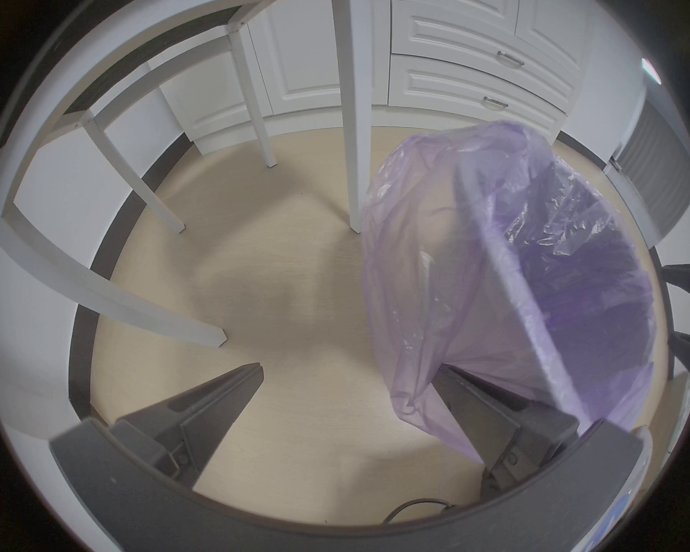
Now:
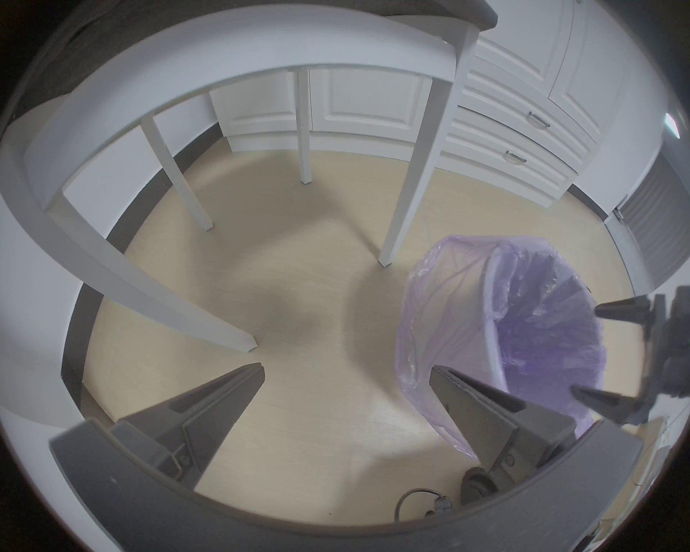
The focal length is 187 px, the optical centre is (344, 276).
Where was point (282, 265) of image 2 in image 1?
[248, 251]
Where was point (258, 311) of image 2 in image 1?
[227, 303]
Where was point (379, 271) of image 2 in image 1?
[352, 239]
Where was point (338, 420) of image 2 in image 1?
[320, 416]
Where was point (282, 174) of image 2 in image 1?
[248, 164]
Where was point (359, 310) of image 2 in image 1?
[333, 285]
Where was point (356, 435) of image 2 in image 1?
[344, 432]
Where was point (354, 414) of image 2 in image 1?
[338, 408]
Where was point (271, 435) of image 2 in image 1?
[251, 437]
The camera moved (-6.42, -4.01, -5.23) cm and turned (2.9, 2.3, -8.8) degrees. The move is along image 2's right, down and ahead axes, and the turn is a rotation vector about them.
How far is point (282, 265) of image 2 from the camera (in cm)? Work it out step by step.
In image 1: (248, 251)
Lens distortion: too large to triangulate
Depth by eye ≈ 40.8 cm
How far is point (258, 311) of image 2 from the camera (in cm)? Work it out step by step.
In image 1: (227, 303)
Lens distortion: too large to triangulate
Depth by eye ≈ 35.5 cm
